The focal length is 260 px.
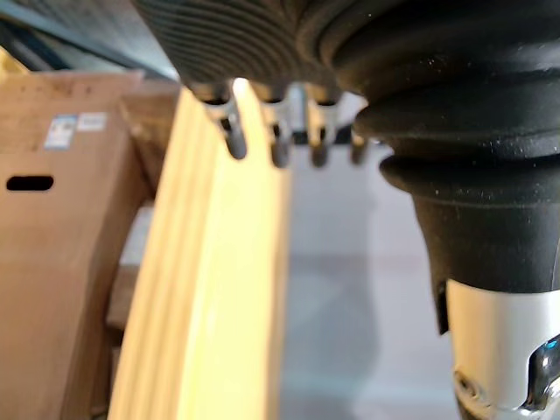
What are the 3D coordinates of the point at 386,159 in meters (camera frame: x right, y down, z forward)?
(0.026, -0.016, 0.070)

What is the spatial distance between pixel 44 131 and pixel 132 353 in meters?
0.455

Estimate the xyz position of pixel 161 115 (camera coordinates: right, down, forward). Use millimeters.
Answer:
(-200, -163, 418)

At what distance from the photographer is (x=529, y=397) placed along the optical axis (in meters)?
0.060

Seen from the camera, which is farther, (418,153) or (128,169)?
(128,169)

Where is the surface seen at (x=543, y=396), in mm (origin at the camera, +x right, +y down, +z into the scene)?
(57, 40, 59)

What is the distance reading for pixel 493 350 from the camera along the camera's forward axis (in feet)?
0.198

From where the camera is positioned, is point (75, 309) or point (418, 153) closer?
point (418, 153)

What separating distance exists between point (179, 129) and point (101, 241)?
9.79 inches

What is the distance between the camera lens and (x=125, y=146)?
43.2 centimetres

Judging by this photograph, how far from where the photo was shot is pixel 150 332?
0.194 meters

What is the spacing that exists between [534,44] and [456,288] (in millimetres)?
49

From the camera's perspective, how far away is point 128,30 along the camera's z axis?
2.113ft

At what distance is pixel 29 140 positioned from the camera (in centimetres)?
43.5

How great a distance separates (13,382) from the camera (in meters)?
0.336

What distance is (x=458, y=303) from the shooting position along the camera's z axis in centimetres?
6.4

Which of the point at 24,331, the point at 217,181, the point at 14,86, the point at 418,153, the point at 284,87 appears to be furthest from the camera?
the point at 14,86

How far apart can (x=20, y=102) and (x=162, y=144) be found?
10.70 inches

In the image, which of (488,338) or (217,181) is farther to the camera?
(217,181)

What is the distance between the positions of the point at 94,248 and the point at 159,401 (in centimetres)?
29.1

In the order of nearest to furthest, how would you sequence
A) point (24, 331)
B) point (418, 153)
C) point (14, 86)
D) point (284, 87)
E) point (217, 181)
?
point (418, 153), point (284, 87), point (217, 181), point (24, 331), point (14, 86)

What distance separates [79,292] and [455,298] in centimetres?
45.3

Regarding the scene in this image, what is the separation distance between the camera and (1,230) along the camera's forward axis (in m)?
0.393
